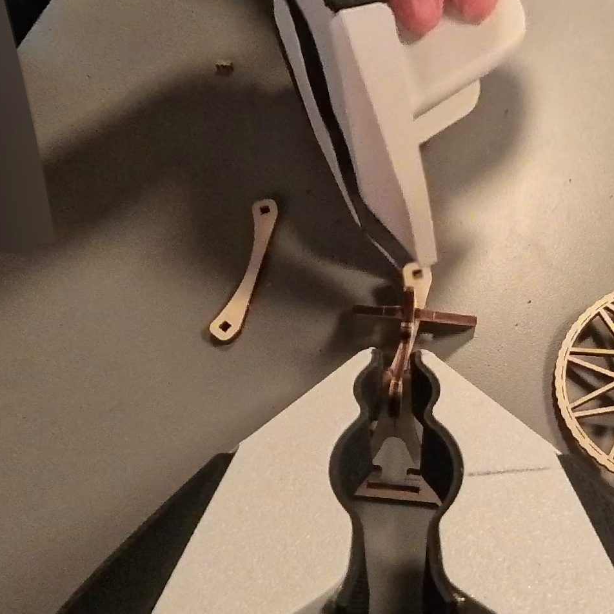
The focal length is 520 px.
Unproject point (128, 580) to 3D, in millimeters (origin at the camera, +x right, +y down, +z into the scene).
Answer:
(-24, 39, 72)

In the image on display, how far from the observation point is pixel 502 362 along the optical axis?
0.155 meters

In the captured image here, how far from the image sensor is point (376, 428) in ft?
0.501

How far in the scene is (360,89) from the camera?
0.474 feet

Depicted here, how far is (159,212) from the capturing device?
21.3 cm

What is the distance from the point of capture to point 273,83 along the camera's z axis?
238 mm

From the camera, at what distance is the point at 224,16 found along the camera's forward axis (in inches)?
10.39

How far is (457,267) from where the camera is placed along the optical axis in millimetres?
177

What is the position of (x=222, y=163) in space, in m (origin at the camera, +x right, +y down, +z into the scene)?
(-0.028, -0.051, 0.220)

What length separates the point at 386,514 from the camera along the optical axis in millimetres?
139

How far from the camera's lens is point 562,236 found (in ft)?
0.574
